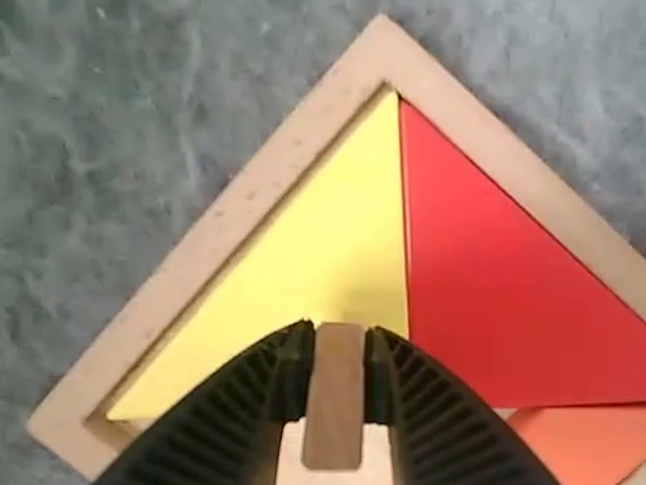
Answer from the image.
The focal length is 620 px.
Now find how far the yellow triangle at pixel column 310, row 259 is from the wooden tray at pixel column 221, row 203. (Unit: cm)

2.2 cm

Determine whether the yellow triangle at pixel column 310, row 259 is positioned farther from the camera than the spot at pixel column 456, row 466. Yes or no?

yes

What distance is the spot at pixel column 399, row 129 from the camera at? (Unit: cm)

13.2 cm

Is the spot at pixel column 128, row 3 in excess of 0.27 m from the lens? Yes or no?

no

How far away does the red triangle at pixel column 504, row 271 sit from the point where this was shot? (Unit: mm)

134 mm

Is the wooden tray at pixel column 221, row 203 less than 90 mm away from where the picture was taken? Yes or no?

no

